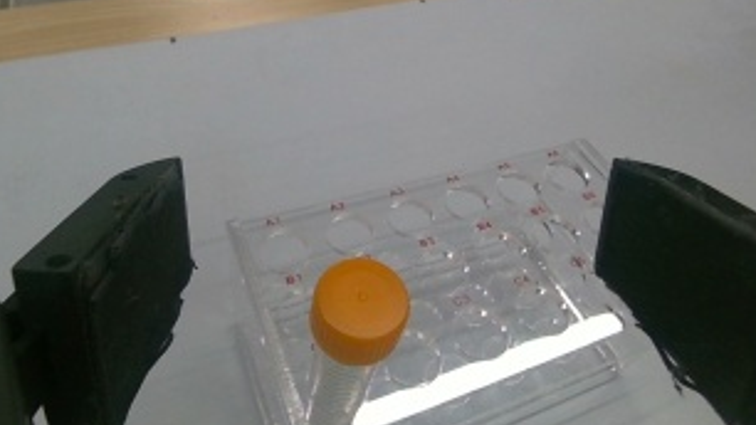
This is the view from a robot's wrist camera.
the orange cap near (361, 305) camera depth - 11.2 cm
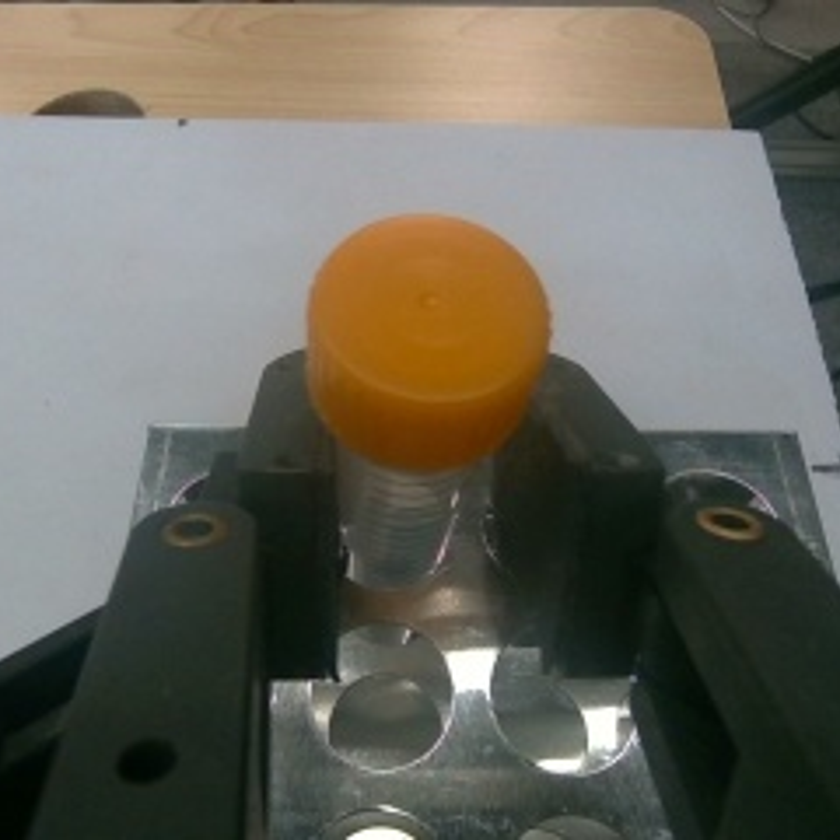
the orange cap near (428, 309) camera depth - 6.0 cm
